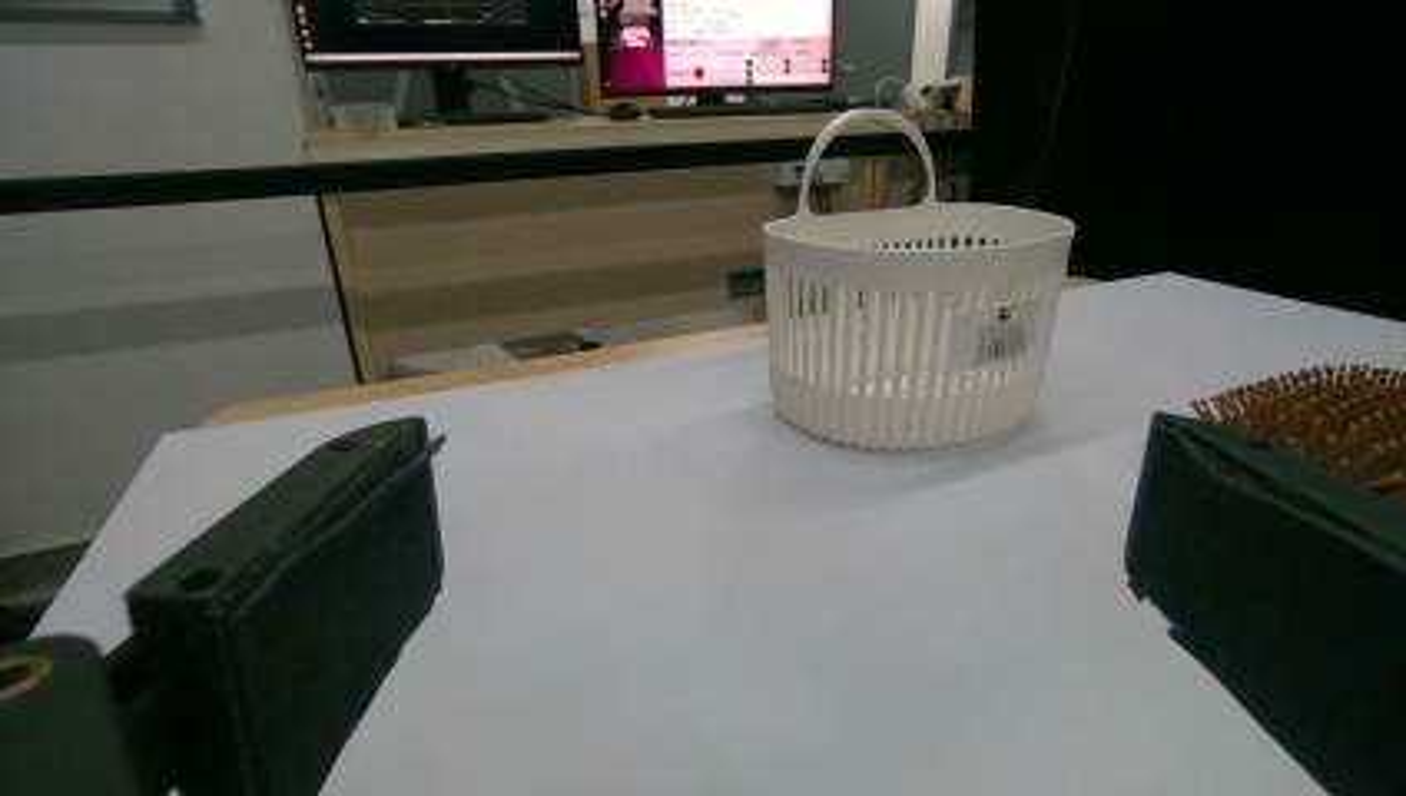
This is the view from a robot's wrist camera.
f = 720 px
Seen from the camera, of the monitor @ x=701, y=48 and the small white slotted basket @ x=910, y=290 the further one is the monitor.
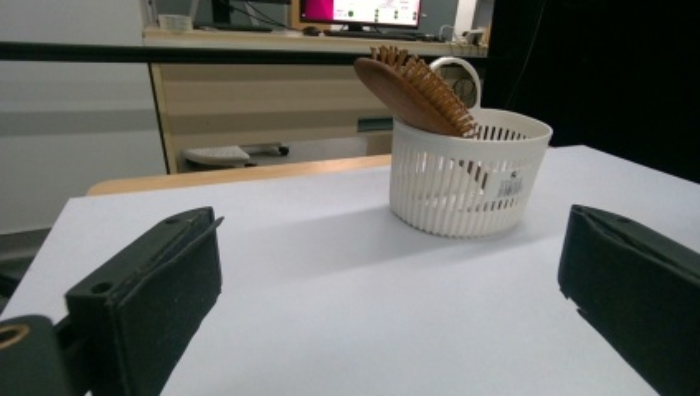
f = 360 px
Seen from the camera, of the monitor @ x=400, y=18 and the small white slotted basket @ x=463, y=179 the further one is the monitor.
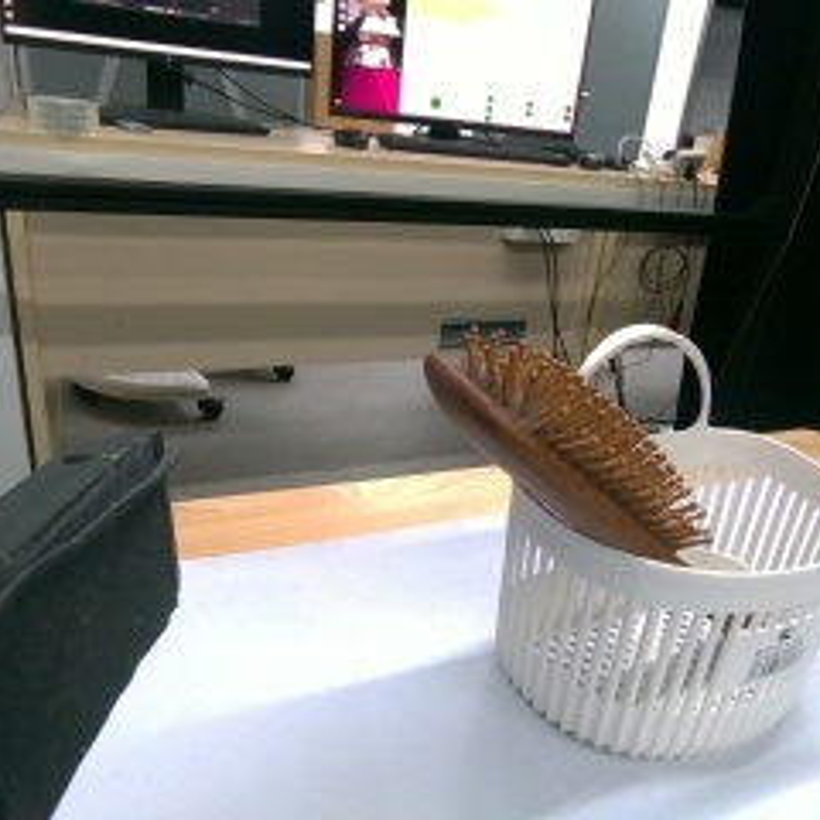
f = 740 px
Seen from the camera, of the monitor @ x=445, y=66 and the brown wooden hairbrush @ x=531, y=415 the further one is the monitor.
